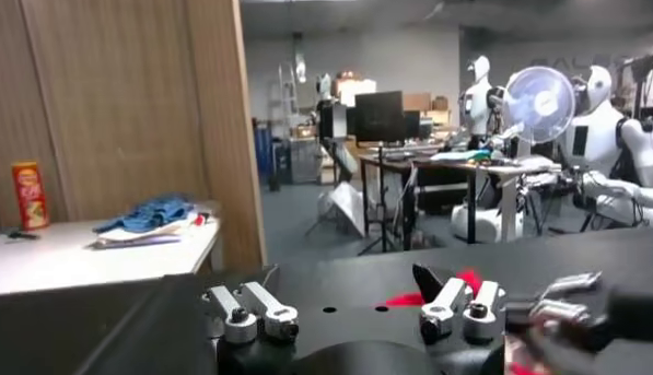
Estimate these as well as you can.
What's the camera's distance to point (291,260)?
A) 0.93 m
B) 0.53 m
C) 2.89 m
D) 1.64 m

C)

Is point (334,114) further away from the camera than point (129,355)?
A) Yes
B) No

A)

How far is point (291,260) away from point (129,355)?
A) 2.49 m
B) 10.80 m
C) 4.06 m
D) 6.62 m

A)

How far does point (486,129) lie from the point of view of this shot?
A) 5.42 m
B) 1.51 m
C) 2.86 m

C)

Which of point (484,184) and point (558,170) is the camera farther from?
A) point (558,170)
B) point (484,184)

B)

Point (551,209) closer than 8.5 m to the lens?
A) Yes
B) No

A)

